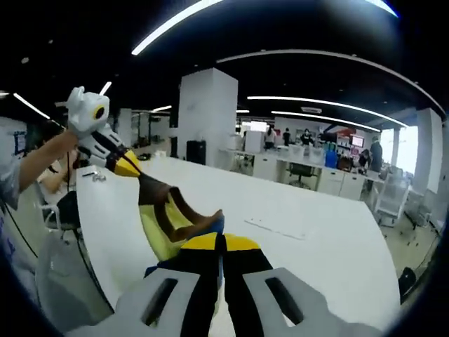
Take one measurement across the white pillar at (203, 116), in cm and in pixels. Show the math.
Physical size ≈ 141.0 cm
Opposite edges: (178, 115), (236, 118)
Apparent size = sqrt((236 - 178)^2 + (118 - 115)^2) = 58 px
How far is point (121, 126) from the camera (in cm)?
526.4
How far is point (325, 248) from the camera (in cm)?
38.2
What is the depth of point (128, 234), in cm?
42.4
